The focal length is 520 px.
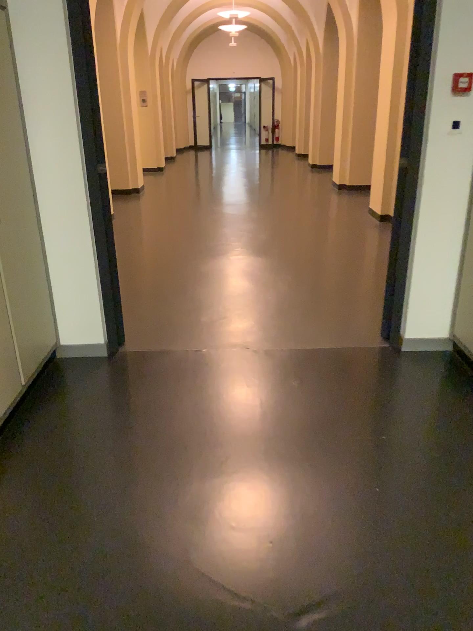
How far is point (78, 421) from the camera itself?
8.18ft

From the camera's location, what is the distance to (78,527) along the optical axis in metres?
1.87

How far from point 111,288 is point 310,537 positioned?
1.85 meters

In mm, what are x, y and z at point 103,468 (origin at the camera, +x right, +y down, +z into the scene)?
(-550, 666, 2172)

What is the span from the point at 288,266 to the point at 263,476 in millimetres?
2883

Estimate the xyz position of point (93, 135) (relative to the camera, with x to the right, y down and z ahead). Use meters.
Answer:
(-0.74, -0.91, 2.74)

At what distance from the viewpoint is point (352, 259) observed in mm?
4934

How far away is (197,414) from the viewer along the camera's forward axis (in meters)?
2.55

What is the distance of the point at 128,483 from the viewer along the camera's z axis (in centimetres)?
209

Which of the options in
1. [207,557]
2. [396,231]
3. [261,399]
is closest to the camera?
[207,557]

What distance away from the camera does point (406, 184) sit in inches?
114

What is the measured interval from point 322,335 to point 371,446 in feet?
3.93

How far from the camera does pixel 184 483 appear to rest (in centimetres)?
208

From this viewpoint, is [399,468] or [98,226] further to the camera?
[98,226]

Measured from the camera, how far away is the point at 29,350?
8.69 ft

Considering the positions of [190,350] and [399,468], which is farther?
[190,350]

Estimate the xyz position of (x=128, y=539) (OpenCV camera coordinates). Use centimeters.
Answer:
(-37, 80, 181)

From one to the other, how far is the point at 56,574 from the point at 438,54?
2819 millimetres

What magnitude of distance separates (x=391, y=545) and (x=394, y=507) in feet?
0.60

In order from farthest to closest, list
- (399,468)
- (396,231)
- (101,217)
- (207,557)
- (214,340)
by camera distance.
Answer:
(214,340)
(396,231)
(101,217)
(399,468)
(207,557)

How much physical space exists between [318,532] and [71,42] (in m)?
2.48

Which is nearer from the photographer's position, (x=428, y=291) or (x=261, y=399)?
(x=261, y=399)

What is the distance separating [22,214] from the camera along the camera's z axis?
2.53 meters
